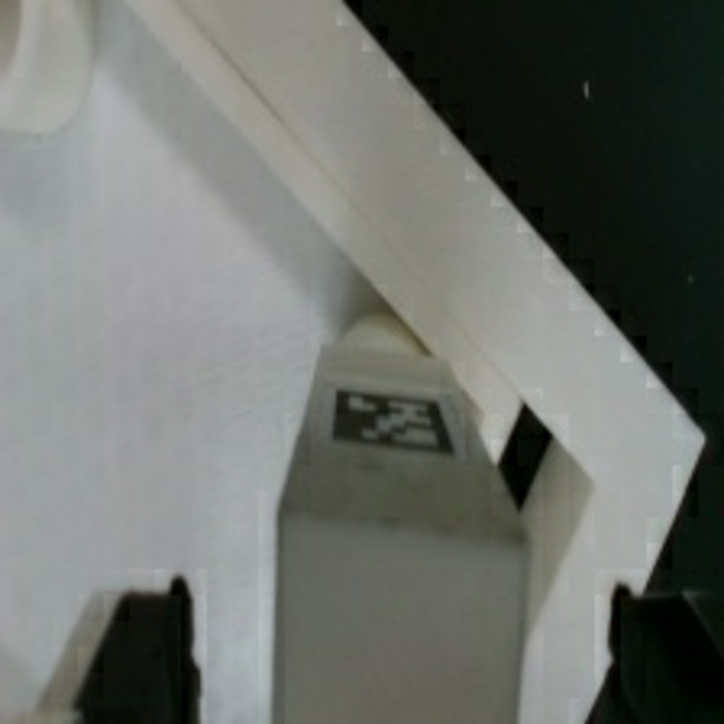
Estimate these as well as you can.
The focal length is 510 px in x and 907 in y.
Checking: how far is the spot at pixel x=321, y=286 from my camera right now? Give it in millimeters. The depth is 148 mm.
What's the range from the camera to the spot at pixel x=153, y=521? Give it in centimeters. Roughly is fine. Around 16 cm.
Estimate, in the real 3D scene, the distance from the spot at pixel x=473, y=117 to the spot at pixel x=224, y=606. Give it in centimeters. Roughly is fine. Just about 11 cm.
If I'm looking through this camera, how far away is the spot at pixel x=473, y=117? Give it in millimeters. Maybe 143 mm.
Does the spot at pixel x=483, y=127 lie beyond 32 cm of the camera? Nope
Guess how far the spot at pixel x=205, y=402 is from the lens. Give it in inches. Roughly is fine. It's about 6 in away.
